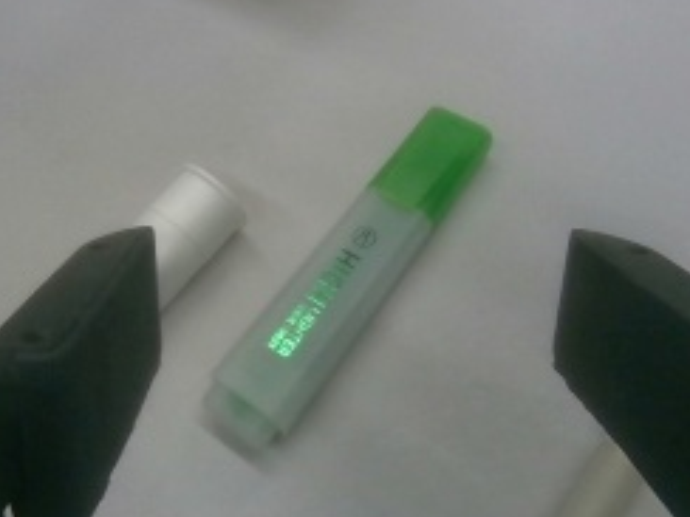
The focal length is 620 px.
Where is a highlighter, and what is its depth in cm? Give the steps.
Position in the image: (346, 272)
Endpoints: (224, 442), (456, 117)
Size in the image = √((456 - 224)² + (442 - 117)²) = 399 px
Actual size ≈ 12.2 cm
Distance = focal length × actual size / size in the image = 620 × 12.2 / 399 = 19.0 cm
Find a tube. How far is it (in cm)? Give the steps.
Position in the image: (190, 224)
Endpoints: (151, 207), (210, 260)
Size in the image = √((210 - 151)² + (260 - 207)²) = 79 px
Actual size ≈ 2.3 cm
Distance = focal length × actual size / size in the image = 620 × 2.3 / 79 = 18.1 cm
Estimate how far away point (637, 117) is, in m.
0.208
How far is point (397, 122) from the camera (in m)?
0.218
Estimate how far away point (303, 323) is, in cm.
16.6
